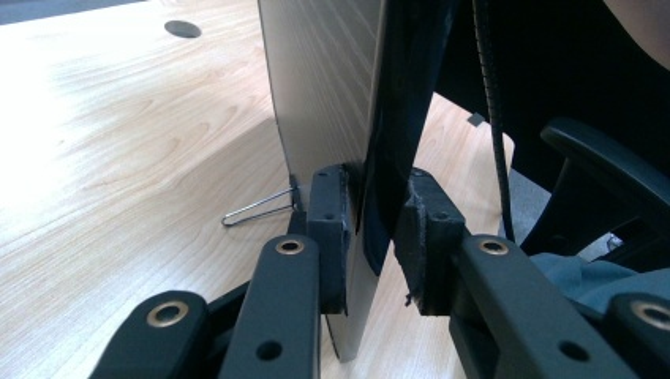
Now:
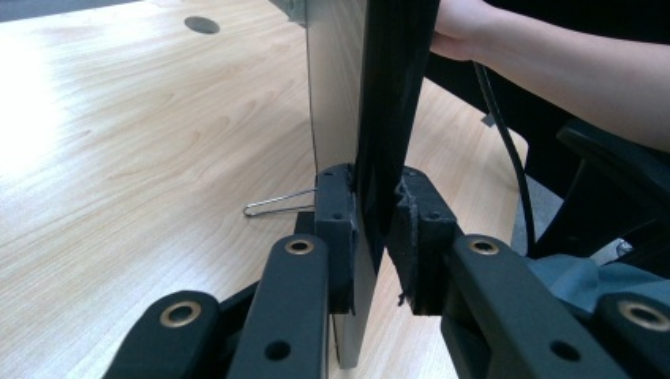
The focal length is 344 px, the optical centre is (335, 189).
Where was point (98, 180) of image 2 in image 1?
[72, 191]
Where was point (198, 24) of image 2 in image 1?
[179, 28]
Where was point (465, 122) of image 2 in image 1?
[450, 122]
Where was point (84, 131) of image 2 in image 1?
[58, 141]
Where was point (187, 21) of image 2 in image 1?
[167, 25]
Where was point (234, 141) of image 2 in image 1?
[214, 147]
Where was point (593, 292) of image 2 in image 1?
[576, 291]
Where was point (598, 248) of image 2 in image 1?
[583, 246]
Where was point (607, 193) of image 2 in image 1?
[591, 192]
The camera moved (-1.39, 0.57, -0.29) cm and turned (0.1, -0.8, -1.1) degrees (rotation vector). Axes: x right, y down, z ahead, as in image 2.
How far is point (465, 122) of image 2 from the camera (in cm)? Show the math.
Same point in image 1: (450, 122)
Lens distortion: small
Without the rotation = (450, 122) rotated by (-0.1, 0.8, 1.1) degrees = (457, 125)
Shift in x = 457 - 465 = -8 px, too small to triangulate
Estimated depth: about 57.1 cm
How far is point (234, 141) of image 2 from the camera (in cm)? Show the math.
Same point in image 1: (214, 147)
Lens distortion: small
Without the rotation = (214, 147) rotated by (-0.1, 0.8, 1.1) degrees = (220, 146)
Shift in x = 220 - 234 = -14 px
Pixels from centre = 220 - 335 = -115 px
Depth = (focal length * move right - pixels from centre * move ahead) / shift = (344 * (-1.39) - (-115) * (-0.29)) / (-14) = (-478.16 - 33.35) / (-14) = -511.51 / (-14) = 36.5 cm
